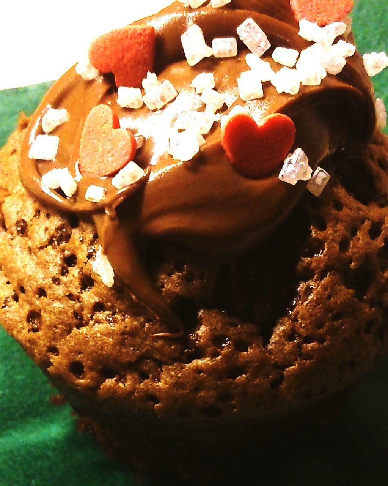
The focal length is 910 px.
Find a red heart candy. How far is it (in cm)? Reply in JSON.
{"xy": [104, 144], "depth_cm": 13.2}
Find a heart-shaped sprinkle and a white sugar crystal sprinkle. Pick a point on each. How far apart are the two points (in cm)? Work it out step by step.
Heart-shaped sprinkle: at (258, 142), depth ≈ 12.8 cm
White sugar crystal sprinkle: at (195, 45), depth ≈ 13.5 cm
Offset across the image ≈ 1.8 cm
Depth offset = 13.5 − 12.8 = 0.7 cm
Total distance = √(offset across the image² + depth offset²) = √(1.8² + 0.7²) = 1.9 cm
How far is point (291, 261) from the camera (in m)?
0.138
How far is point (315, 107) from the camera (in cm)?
13.5
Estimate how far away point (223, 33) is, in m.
0.137
